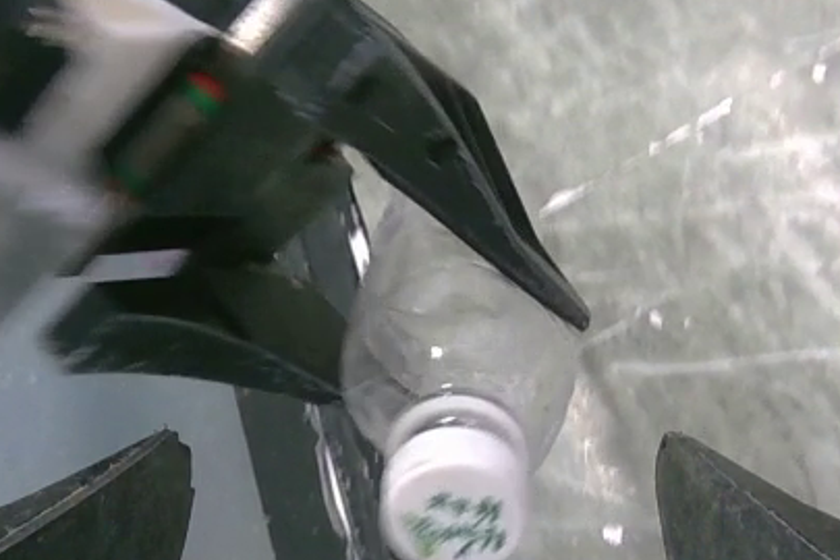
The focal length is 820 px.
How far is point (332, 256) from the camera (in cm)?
50.7
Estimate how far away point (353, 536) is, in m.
0.450
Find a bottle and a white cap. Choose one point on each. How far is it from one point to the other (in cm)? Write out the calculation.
Bottle: pixel (461, 370), depth ≈ 18.7 cm
White cap: pixel (457, 478), depth ≈ 15.7 cm
Offset across the image ≈ 2.0 cm
Depth offset = 18.7 - 15.7 = 3.0 cm
Straight-line distance = sqrt(offset across the image^2 + depth offset^2) = sqrt(2.0^2 + 3.0^2) = 3.6 cm
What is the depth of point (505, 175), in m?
0.245
